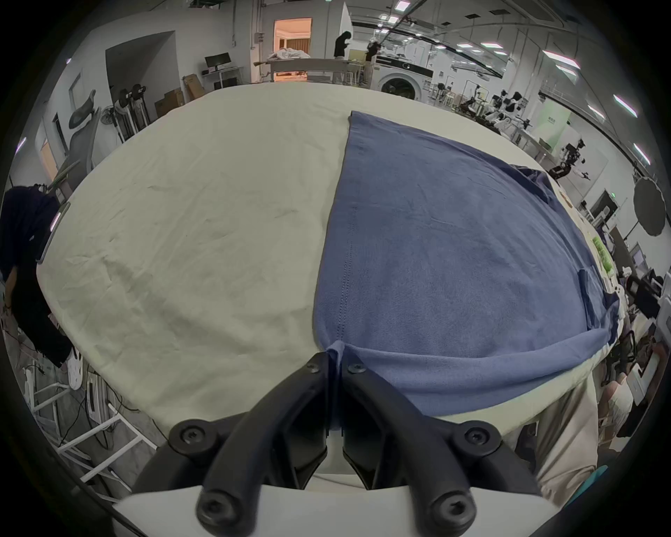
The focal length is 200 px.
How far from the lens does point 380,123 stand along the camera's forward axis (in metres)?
0.292

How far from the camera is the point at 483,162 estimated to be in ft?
0.957

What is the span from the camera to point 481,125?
0.696 m

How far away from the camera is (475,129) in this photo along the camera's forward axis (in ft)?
1.821
